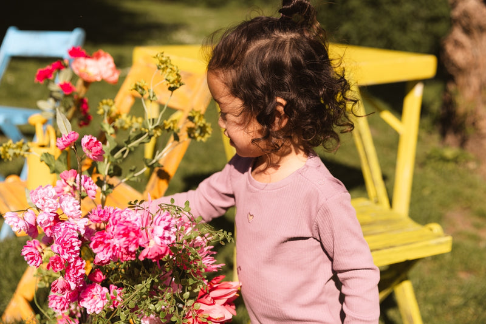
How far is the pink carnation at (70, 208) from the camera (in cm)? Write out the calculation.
Edges: (69, 194), (69, 218)
Real size ≈ 3.1 cm
Size in pixels = 218 − 194 = 24 px
Focal length ≈ 1160 px
Distance from the camera = focal length × real size / size in pixels = 1160 × 3.1 / 24 = 149.8 cm
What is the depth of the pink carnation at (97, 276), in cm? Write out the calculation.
Edges: (90, 280), (101, 271)
Real size ≈ 1.9 cm
Size in pixels = √((101 − 90)² + (280 − 271)²) = 14 px
Distance from the camera = focal length × real size / size in pixels = 1160 × 1.9 / 14 = 157.4 cm
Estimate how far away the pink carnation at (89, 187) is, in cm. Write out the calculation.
Edges: (81, 175), (95, 196)
Real size ≈ 3.4 cm
Size in pixels = √((95 − 81)² + (196 − 175)²) = 25 px
Distance from the camera = focal length × real size / size in pixels = 1160 × 3.4 / 25 = 157.8 cm
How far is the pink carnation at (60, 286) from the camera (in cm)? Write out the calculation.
Edges: (50, 286), (70, 286)
Real size ≈ 2.6 cm
Size in pixels = 70 − 50 = 20 px
Distance from the camera = focal length × real size / size in pixels = 1160 × 2.6 / 20 = 150.8 cm
